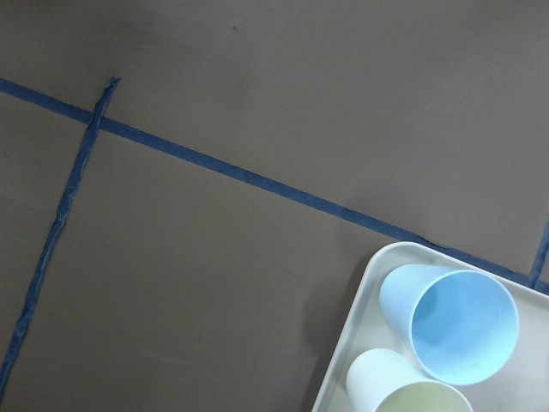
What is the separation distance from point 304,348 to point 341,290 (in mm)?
58

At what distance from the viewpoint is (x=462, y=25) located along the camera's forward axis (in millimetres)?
341

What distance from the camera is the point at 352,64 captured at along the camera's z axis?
333mm

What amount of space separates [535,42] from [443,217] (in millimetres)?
175

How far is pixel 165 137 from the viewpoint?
1.052 feet

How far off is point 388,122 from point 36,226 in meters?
0.297

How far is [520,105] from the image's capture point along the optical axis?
0.348m

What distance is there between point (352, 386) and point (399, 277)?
93 millimetres

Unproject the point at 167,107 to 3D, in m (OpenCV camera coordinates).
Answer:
(-0.086, -0.081, 0.320)

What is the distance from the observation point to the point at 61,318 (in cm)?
31.8

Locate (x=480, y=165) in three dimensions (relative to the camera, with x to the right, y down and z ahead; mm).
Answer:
(179, -37, 346)

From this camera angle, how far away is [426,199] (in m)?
0.343

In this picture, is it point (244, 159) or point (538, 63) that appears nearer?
point (244, 159)

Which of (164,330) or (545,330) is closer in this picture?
(164,330)

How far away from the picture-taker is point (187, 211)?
1.064 ft

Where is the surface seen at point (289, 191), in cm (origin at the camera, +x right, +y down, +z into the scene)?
(1.2, -1.4, 33.2)

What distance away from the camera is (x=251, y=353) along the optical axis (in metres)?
0.333

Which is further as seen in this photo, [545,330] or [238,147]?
[545,330]

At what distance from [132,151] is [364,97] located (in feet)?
0.640

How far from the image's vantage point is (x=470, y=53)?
342mm
